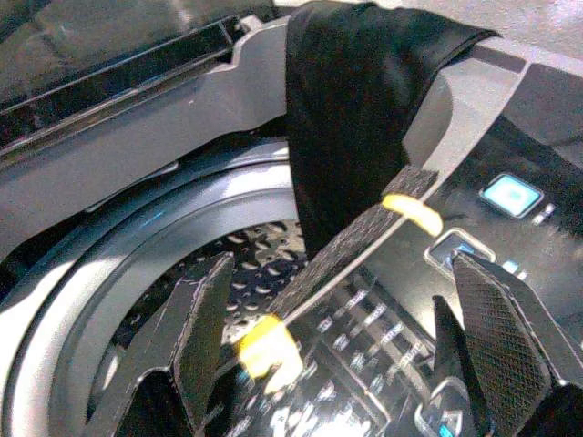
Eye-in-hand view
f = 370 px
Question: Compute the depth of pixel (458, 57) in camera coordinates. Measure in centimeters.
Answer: Maybe 23.2 centimeters.

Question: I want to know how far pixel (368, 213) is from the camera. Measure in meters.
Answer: Its depth is about 0.153 meters.

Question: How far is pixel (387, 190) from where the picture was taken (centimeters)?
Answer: Roughly 16.0 centimeters from the viewpoint.

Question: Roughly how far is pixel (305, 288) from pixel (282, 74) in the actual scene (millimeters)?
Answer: The distance is about 282 millimeters.

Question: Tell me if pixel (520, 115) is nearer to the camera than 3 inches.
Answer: No

